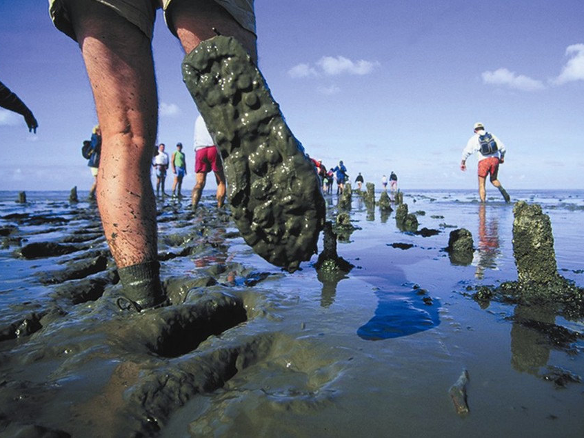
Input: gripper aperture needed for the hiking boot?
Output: roughly 4.0 inches
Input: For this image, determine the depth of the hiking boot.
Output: roughly 22.9 inches
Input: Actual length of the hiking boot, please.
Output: roughly 12.3 inches
